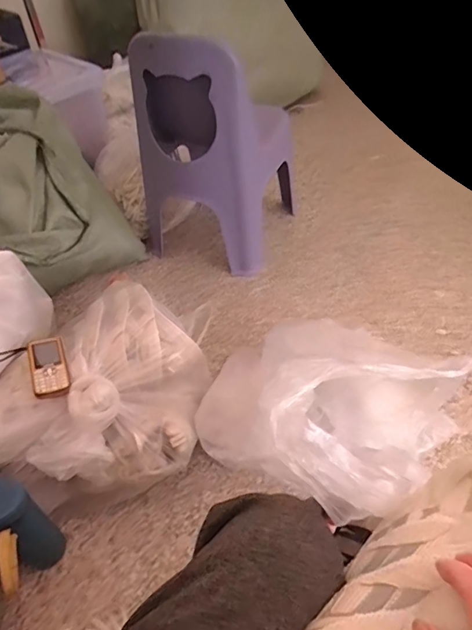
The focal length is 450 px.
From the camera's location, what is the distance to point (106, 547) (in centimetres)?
78.3

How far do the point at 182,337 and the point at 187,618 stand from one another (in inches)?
20.65

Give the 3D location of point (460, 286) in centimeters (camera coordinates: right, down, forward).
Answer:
(58.2, -7.5, 117.0)

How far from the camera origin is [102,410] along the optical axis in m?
0.695

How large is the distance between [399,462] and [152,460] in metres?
0.419

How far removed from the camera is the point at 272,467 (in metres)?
0.426

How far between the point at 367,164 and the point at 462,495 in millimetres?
1407

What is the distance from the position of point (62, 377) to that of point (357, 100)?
1.635 m

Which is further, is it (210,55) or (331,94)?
(331,94)

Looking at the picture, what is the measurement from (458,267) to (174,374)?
33.85 inches

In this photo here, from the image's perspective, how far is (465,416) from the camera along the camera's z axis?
913mm

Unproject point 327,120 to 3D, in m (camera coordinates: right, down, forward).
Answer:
(0.367, -0.775, 1.801)

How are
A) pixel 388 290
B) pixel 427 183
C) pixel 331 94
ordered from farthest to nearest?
1. pixel 331 94
2. pixel 427 183
3. pixel 388 290

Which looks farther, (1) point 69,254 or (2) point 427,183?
(2) point 427,183

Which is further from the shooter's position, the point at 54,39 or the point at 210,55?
the point at 54,39

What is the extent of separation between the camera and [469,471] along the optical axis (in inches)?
16.16

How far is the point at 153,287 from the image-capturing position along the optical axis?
3.926 feet

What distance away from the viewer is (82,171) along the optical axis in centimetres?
108.2

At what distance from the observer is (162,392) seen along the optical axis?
2.627 feet

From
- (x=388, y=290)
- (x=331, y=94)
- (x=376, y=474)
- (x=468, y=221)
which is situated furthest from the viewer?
(x=331, y=94)

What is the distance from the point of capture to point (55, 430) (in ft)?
2.305

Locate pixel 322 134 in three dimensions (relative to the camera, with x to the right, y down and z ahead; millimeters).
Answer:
(336, -705, 1758)

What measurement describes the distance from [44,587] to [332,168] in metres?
1.436
